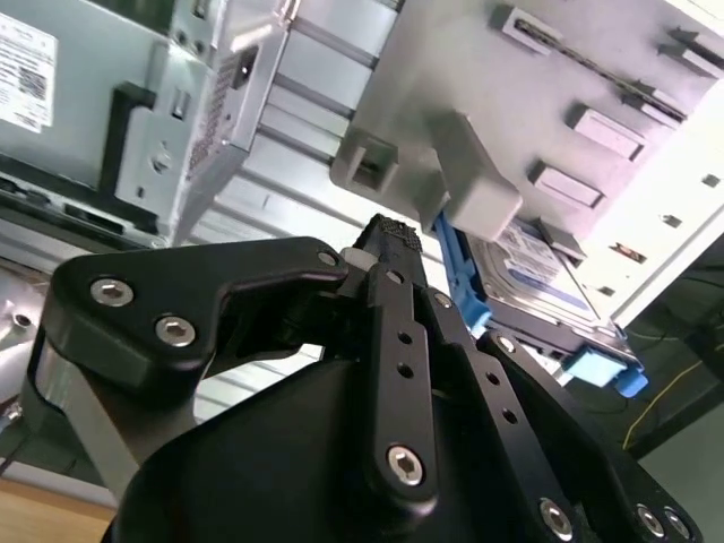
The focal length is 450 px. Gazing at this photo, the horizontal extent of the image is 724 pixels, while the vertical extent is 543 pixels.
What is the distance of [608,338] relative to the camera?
25.4cm

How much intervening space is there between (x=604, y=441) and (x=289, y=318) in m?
0.074

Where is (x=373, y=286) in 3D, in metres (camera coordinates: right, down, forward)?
(0.003, 0.004, 0.111)

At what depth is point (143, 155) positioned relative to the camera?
0.182m

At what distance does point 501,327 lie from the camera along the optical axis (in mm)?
242

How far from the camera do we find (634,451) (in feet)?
5.765

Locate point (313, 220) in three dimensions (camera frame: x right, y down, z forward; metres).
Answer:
(-0.039, -0.042, 0.386)

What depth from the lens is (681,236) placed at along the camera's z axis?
38.2 centimetres

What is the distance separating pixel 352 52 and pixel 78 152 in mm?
196

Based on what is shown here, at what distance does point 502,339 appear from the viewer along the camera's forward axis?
0.385 ft

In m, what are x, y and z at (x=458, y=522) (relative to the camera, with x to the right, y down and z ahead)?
(0.015, 0.037, 0.066)

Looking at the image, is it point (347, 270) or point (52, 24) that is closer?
point (347, 270)

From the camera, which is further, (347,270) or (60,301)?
(347,270)

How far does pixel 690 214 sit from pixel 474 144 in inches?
9.31

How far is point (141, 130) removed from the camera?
0.177m

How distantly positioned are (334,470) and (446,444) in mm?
24

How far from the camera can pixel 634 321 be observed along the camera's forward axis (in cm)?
142.8

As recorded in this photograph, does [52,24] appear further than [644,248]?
No

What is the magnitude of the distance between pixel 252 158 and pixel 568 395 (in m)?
0.310

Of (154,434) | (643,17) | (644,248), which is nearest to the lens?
(154,434)

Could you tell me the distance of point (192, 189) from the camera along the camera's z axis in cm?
26.5

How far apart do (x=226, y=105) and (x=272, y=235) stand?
0.136 m

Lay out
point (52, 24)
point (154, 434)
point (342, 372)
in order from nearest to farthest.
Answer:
point (154, 434), point (342, 372), point (52, 24)
